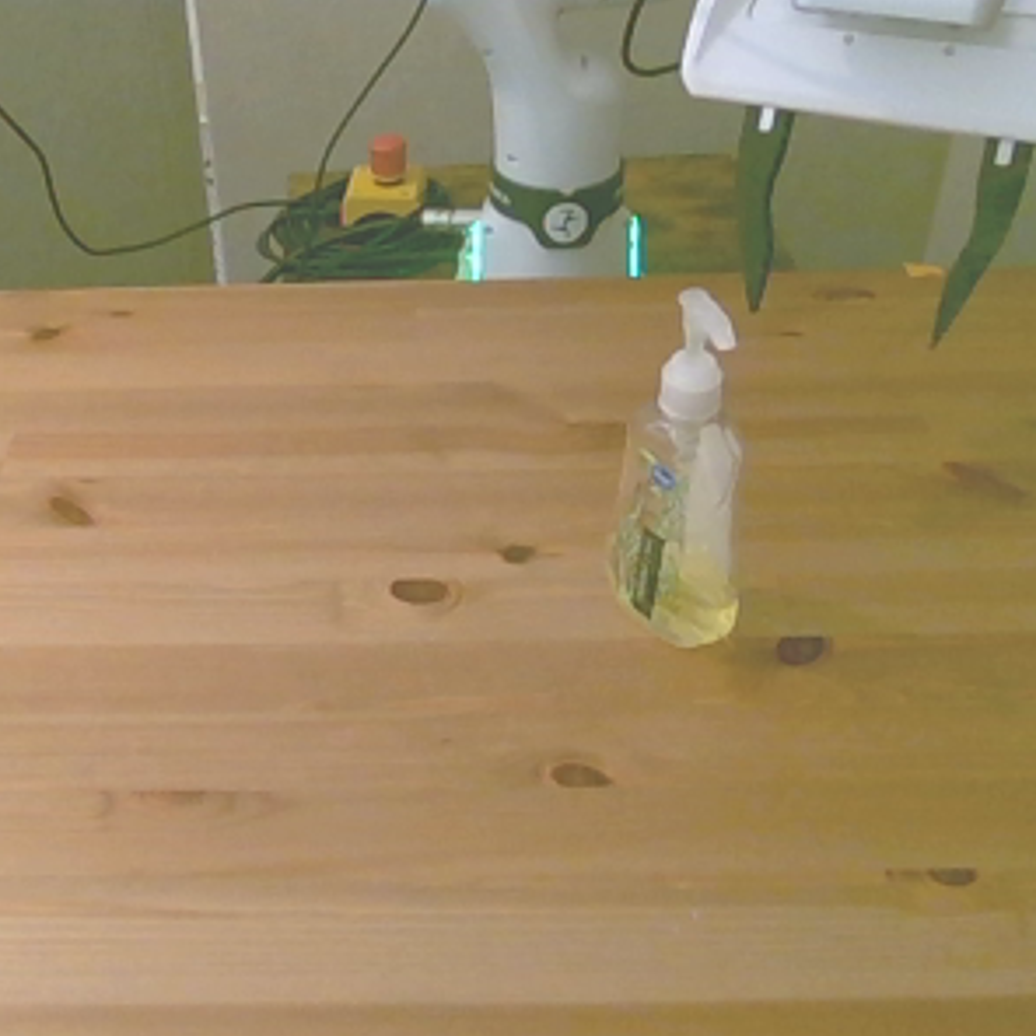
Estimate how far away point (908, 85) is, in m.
0.629
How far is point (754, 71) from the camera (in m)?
0.661
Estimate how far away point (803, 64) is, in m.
0.650
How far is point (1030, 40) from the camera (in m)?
0.605
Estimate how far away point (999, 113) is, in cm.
61.2
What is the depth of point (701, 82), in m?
0.674
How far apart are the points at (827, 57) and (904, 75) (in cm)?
3.6
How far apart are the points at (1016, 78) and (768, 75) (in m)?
0.108
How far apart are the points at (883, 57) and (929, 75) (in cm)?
2.2
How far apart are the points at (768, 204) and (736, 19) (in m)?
0.091
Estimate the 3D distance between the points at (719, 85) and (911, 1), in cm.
9.3
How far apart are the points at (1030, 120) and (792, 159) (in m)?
0.108
